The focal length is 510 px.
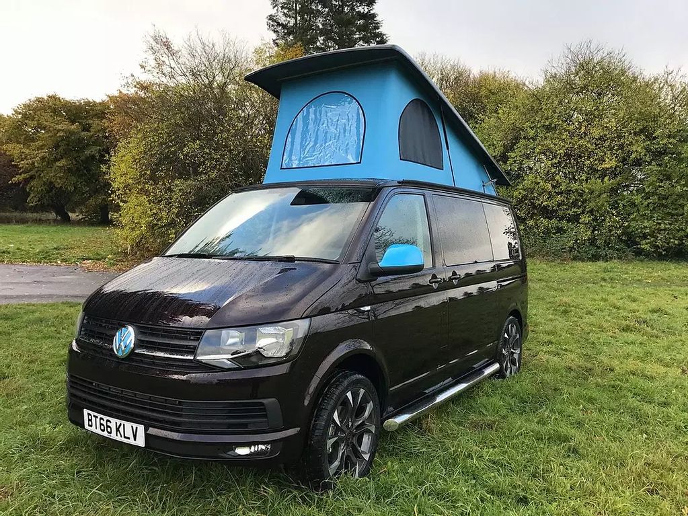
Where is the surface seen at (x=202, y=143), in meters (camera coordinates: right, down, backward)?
(-3.60, -2.91, -13.09)

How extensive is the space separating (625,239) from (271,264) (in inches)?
607

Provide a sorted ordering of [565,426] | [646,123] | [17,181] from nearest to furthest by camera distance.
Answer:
[565,426] → [646,123] → [17,181]

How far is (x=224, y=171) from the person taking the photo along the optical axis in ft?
43.5

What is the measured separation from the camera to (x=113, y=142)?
2830 cm

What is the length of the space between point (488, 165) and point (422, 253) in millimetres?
6837

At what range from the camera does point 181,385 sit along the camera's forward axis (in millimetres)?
2617

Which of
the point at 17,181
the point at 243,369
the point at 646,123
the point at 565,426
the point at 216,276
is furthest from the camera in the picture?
the point at 17,181

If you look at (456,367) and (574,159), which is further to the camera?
(574,159)

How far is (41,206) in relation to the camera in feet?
122

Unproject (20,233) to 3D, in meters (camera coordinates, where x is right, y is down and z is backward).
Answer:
(-14.59, -1.12, -23.17)

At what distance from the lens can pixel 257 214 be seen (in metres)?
3.98

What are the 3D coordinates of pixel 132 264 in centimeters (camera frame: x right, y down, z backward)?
(-576, 18, -1398)

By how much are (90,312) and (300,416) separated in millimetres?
1458

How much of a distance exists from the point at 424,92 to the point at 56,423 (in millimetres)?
6050

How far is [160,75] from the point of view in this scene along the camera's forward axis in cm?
1428

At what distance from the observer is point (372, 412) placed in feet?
10.7

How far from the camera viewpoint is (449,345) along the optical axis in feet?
13.6

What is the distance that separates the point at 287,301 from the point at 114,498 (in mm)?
1461

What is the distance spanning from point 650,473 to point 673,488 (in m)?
0.17

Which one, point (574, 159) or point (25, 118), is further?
point (25, 118)

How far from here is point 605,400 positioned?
4.71m

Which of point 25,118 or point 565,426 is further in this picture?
point 25,118
